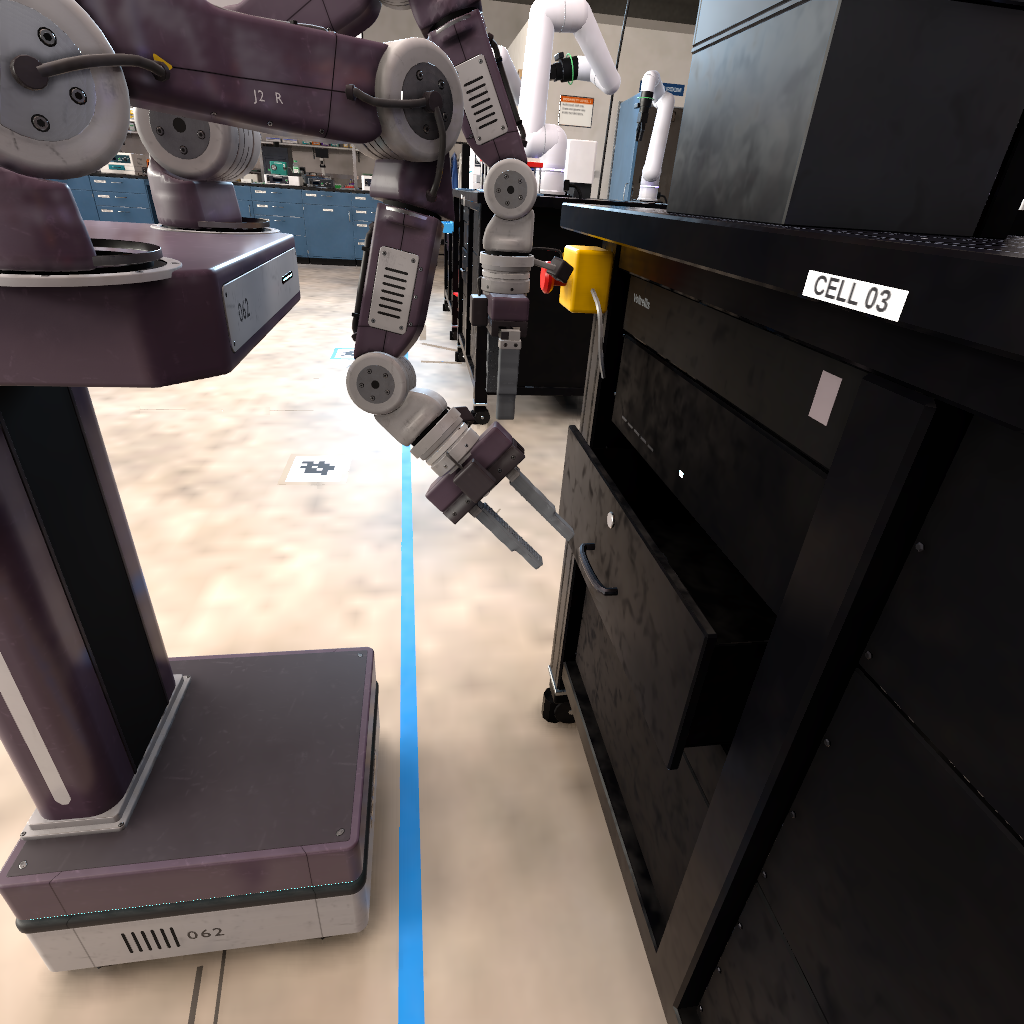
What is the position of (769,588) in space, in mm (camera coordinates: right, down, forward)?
(224, 67, 506)

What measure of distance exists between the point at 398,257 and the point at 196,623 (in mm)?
1264

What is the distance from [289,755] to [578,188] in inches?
119.34

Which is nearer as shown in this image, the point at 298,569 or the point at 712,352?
the point at 712,352

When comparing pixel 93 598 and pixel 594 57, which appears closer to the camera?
pixel 93 598

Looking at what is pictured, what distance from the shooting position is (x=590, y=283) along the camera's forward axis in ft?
2.68

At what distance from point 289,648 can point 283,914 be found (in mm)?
689

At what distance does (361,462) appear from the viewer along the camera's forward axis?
2383 millimetres

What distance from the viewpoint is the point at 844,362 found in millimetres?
407

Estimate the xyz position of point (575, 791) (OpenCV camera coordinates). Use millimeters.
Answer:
(123, 543, 1127)

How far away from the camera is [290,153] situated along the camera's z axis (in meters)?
8.11

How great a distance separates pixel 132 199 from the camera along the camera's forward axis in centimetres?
700.5

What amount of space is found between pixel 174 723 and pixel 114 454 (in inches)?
72.01

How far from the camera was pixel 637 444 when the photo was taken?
0.80 metres

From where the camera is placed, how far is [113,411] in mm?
2708

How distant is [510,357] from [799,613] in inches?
18.30

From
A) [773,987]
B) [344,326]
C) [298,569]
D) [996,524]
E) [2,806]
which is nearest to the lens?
[996,524]

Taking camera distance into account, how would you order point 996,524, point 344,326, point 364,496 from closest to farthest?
point 996,524 < point 364,496 < point 344,326

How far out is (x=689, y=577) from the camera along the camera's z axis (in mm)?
839

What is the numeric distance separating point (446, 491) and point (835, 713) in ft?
1.36

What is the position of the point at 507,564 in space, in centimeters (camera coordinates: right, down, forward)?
(-1.4, 16.3, 179.7)

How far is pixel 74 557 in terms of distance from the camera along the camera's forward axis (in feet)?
2.24

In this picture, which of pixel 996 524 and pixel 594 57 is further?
pixel 594 57
